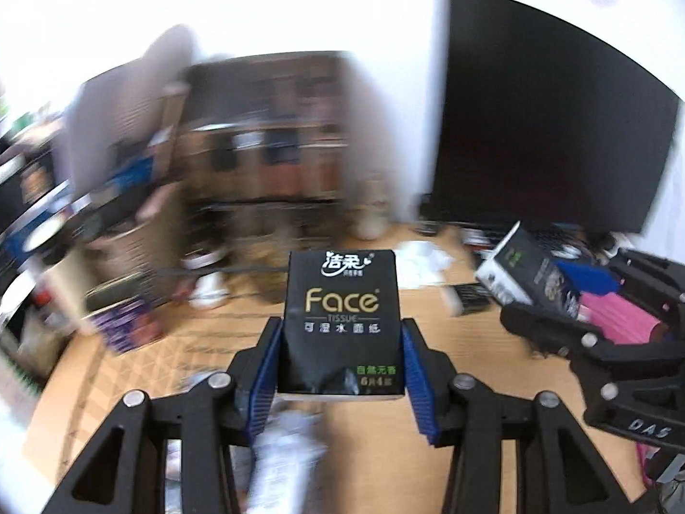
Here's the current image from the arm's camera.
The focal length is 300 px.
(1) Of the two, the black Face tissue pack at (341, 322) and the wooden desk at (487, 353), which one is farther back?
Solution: the wooden desk
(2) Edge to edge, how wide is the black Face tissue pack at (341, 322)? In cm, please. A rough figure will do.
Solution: 4 cm
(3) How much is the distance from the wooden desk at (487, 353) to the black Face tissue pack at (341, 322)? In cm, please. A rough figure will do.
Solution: 30 cm
